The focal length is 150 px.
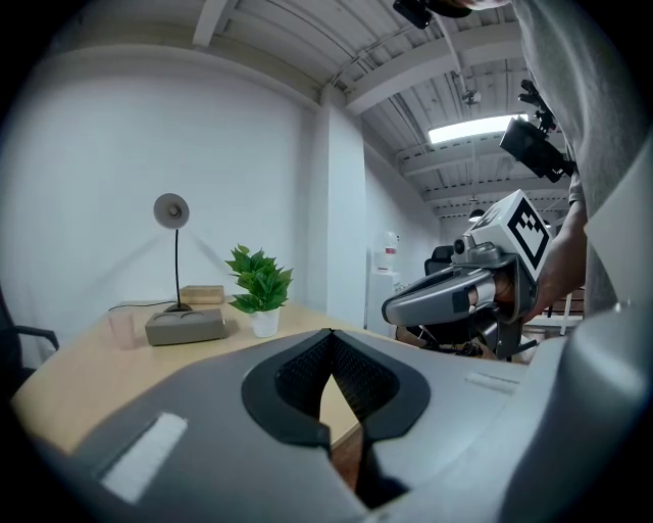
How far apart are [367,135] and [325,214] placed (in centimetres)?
161.1

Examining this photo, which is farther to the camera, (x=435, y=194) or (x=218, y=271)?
(x=435, y=194)

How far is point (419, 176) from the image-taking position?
9.996 ft

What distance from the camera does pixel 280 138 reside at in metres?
1.034

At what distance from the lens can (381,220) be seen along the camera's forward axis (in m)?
2.100

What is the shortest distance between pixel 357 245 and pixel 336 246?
0.261m

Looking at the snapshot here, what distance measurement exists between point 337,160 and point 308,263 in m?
0.890

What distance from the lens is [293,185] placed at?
1156 mm

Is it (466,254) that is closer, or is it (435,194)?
(466,254)

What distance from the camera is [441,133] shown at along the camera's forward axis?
114.1 centimetres

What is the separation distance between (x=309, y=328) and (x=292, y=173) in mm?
1155

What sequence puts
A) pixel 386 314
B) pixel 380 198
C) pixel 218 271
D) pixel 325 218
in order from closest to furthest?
pixel 386 314, pixel 218 271, pixel 325 218, pixel 380 198

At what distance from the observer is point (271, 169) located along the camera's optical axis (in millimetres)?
1020

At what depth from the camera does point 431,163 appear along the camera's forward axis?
2188mm

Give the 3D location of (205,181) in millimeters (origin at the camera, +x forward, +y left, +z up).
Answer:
(728, 746, 470)

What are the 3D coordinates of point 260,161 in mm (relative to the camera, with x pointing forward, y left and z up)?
(954, 492, 701)

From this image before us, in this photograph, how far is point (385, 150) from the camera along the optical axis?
2084 millimetres

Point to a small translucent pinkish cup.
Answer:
(122,327)
